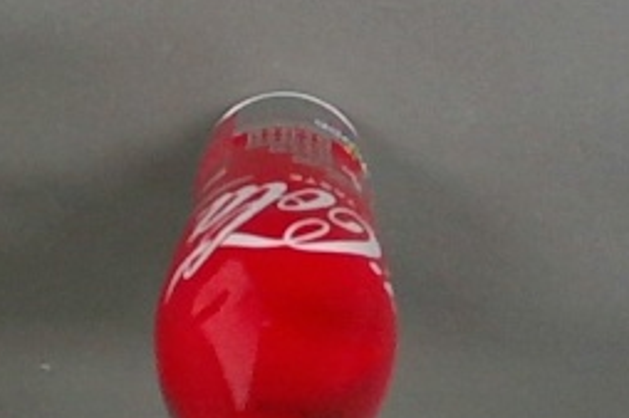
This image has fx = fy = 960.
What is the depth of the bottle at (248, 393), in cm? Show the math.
Physical span ≈ 4.4 cm
Edges: (162, 393), (387, 393)
Apparent span = 387 - 162 = 225 px
Depth = focal length * physical span / apparent span = 960 * 4.4 / 225 = 18.8 cm
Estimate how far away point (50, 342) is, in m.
0.323
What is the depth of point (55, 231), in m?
0.311
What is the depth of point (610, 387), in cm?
33.6
